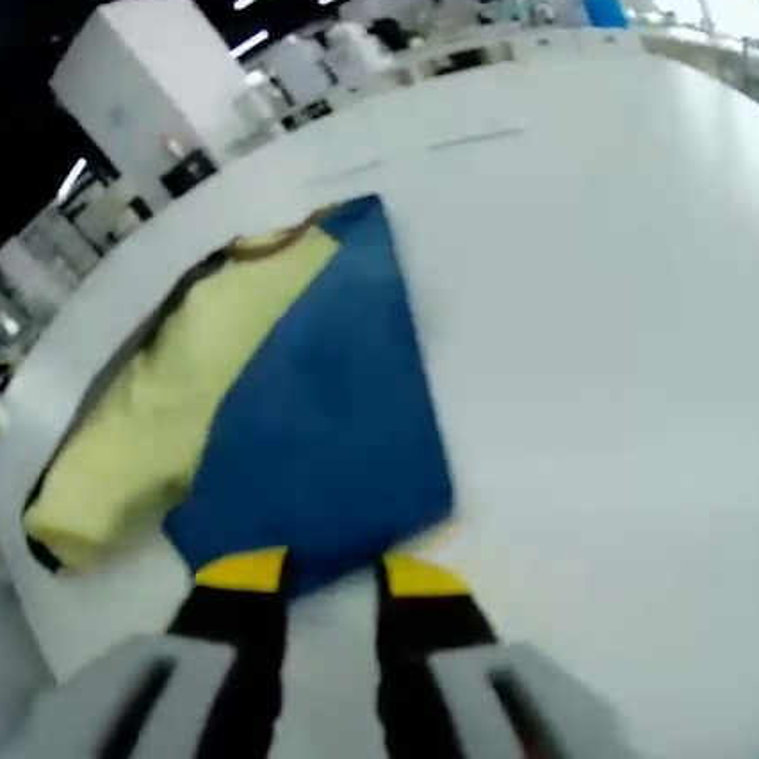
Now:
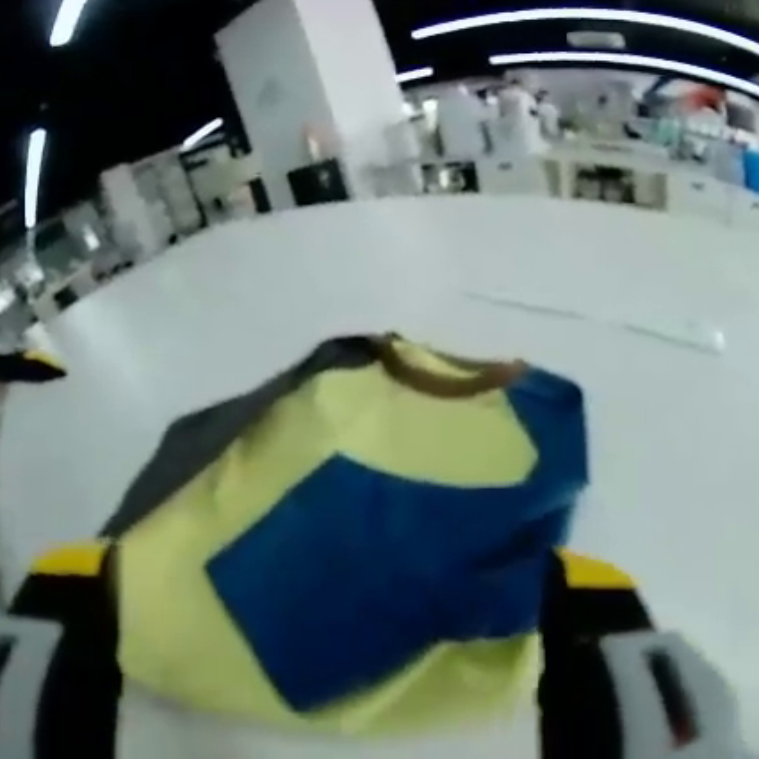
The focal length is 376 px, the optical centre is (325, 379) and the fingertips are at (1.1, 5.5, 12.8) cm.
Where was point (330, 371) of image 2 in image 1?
[196, 284]
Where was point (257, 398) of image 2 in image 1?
[147, 325]
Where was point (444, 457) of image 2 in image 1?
[282, 287]
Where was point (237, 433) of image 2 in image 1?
[135, 349]
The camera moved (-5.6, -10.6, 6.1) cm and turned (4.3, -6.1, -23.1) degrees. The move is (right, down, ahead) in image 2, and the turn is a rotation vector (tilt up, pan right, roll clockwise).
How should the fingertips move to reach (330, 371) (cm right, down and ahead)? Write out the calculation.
In image 1: (196, 284)
Lens distortion: too large to triangulate
Estimated depth ~ 34.7 cm
Right of the camera = (x - centre x) * depth / focal length = (330 - 325) * 34.7 / 376 = 0.5 cm
Down from the camera = (y - centre y) * depth / focal length = (371 - 379) * 34.7 / 376 = -0.7 cm
From the fingertips = (right, down, depth) - fingertips = (0.5, -0.7, 34.7) - (1.1, 5.5, 12.8) = (-0.6, -6.2, 21.9) cm
Would closing now pinch that exact spot? no
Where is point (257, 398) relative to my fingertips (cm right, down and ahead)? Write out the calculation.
In image 1: (147, 325)
Lens distortion: too large to triangulate
Estimated depth ~ 31.8 cm
Right of the camera = (x - centre x) * depth / focal length = (257 - 325) * 31.8 / 376 = -5.8 cm
Down from the camera = (y - centre y) * depth / focal length = (398 - 379) * 31.8 / 376 = 1.6 cm
From the fingertips = (right, down, depth) - fingertips = (-5.8, 1.6, 31.8) - (1.1, 5.5, 12.8) = (-6.9, -3.9, 19.0) cm
Would closing now pinch that exact spot? no
